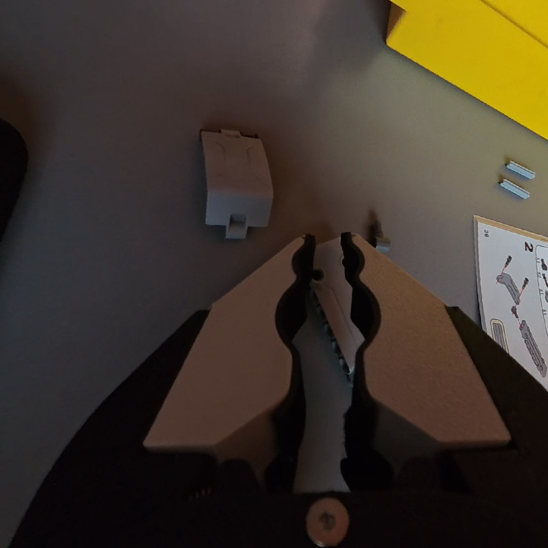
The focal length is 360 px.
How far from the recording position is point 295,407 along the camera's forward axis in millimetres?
77

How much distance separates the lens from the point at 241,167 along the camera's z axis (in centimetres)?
14.3

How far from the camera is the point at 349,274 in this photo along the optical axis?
0.413 ft

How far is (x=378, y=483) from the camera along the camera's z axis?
0.143m

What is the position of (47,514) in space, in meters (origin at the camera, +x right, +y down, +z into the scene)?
(-0.033, 0.036, 0.062)

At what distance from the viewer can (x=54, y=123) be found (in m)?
0.144

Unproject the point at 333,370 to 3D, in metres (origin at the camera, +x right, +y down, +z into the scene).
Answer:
(0.027, 0.041, 0.153)

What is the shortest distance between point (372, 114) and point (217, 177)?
0.103m

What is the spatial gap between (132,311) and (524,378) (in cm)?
12.3

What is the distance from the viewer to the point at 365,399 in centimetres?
7.1

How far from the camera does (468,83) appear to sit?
206 millimetres

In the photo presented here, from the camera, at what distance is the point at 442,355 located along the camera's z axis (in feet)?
0.250

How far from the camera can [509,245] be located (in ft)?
0.646

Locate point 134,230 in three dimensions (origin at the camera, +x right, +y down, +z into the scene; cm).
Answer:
(-4.9, -1.7, 14.4)
